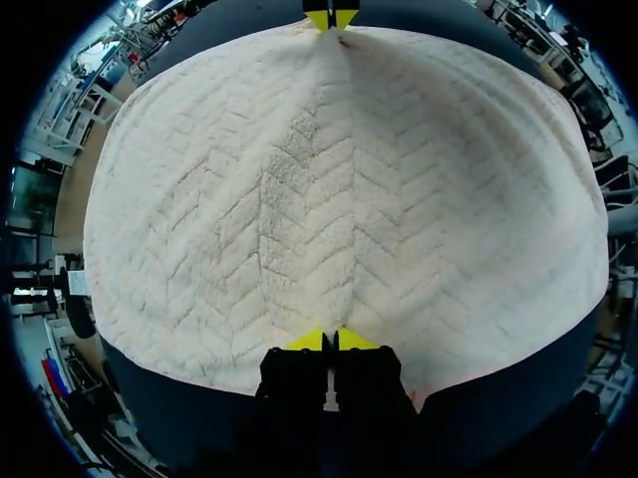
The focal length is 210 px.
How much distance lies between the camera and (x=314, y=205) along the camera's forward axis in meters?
0.107

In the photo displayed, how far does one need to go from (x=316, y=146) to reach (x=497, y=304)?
149 mm

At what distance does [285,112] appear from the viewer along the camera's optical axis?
0.107 meters

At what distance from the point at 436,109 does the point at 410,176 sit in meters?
0.062

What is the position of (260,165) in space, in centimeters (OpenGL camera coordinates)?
(-3.7, 4.5, -10.7)

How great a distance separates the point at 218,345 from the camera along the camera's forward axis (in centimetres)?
10.5

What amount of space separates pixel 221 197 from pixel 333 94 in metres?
0.093

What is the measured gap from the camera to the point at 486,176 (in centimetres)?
10.2

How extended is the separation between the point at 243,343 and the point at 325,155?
11.4cm

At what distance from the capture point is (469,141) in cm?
10.4

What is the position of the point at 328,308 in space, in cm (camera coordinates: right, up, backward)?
(0.0, -3.1, -10.5)

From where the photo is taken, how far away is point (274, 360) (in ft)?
0.252

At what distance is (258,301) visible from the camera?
106 millimetres

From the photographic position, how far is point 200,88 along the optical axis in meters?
0.115

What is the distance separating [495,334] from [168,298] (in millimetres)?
219

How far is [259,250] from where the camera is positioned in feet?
0.348

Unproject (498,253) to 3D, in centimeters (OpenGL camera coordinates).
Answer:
(10.7, -0.4, -10.1)

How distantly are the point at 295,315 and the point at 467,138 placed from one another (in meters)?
0.153
